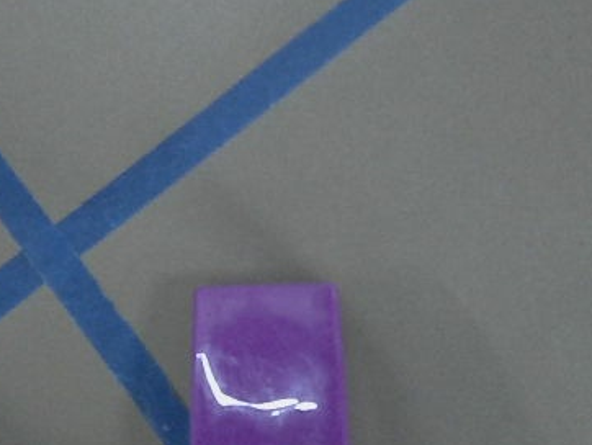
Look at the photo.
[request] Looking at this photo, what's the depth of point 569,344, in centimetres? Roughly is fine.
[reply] 18 cm
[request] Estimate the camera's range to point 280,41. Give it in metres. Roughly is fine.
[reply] 0.18 m
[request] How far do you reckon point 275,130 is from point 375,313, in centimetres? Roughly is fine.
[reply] 5 cm
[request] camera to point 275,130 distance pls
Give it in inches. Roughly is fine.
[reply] 7 in
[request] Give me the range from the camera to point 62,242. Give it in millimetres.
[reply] 180 mm
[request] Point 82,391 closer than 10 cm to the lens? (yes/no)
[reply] no
